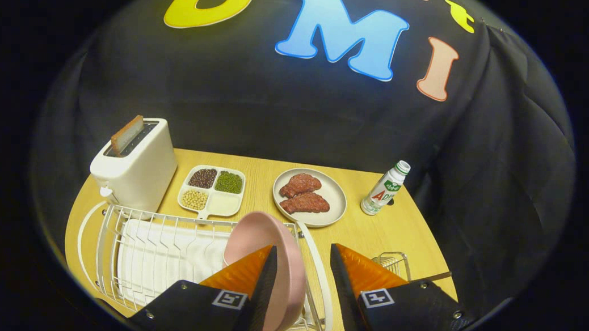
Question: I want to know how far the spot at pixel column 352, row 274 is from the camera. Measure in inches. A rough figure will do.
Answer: 3

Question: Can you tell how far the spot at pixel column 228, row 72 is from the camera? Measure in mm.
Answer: 417

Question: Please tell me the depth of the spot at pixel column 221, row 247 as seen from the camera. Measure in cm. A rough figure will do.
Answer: 30

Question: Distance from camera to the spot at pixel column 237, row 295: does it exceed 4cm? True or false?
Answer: True

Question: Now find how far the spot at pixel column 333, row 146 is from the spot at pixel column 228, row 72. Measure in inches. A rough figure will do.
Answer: 16

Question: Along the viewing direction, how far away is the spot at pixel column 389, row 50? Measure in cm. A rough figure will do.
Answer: 39

